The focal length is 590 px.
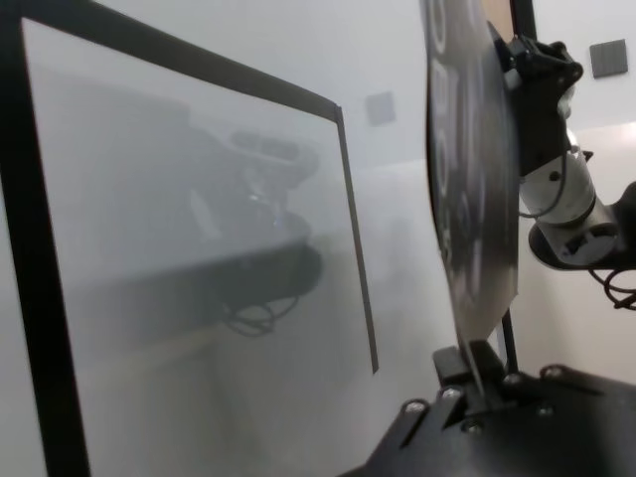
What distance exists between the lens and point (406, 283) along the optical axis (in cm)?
59.1

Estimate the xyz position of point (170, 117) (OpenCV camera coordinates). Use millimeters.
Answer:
(-65, -56, 254)

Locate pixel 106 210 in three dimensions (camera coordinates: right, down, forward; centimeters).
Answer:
(-7.7, -1.4, 21.2)

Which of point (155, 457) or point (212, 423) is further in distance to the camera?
point (212, 423)

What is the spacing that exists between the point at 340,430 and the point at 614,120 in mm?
1517

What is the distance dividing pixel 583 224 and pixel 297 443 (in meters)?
0.42

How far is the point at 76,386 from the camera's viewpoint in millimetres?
189

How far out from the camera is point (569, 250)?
633 millimetres

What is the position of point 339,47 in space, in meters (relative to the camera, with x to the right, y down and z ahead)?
(0.011, -0.163, 0.482)

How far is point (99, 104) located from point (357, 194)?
284mm

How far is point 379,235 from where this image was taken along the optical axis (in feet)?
1.72

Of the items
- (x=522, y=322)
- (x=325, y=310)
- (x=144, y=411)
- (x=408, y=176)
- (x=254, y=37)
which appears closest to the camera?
(x=144, y=411)

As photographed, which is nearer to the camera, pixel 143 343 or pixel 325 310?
pixel 143 343

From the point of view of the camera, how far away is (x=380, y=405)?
0.47 meters

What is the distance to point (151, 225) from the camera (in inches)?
9.22

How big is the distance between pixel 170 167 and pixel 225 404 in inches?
4.23

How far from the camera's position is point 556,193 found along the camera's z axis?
1.841 ft

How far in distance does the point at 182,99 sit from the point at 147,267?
0.266 feet

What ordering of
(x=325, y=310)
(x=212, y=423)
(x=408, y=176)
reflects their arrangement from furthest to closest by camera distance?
1. (x=408, y=176)
2. (x=325, y=310)
3. (x=212, y=423)

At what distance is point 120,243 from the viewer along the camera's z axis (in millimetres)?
216

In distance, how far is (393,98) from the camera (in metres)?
0.62

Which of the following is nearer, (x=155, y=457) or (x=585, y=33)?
(x=155, y=457)

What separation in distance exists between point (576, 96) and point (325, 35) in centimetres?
140.1
